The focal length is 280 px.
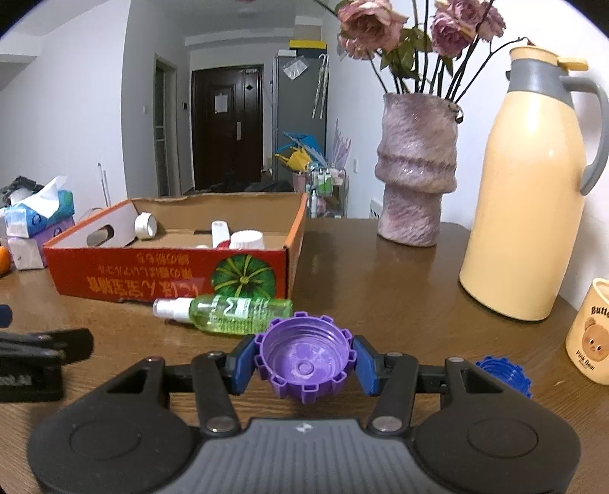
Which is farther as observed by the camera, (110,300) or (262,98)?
(262,98)

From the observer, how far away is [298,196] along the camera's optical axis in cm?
42.6

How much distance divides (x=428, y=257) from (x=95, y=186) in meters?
2.991

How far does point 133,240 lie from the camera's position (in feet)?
1.409

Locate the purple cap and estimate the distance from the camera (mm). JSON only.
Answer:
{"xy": [305, 355], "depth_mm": 144}

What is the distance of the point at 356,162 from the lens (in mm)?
1678

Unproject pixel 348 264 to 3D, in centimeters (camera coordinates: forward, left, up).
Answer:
(36.8, -5.5, 1.2)

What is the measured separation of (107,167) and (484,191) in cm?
295.6

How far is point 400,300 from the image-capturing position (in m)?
0.296

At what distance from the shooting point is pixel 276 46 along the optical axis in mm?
3390

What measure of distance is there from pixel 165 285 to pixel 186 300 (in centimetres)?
3.5

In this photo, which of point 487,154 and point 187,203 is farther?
point 187,203

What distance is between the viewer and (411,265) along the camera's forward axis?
0.373 metres

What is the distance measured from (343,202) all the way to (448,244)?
158.7cm

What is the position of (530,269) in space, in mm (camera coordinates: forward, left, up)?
(229, -235, 5)

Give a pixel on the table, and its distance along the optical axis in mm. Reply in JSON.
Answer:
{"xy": [381, 289], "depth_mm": 316}

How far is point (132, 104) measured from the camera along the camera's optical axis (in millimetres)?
2074

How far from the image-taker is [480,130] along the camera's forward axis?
1.758 feet

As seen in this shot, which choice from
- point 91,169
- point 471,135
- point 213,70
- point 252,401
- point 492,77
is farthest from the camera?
point 213,70

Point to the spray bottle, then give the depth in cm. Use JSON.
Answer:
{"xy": [228, 314], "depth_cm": 22.4}
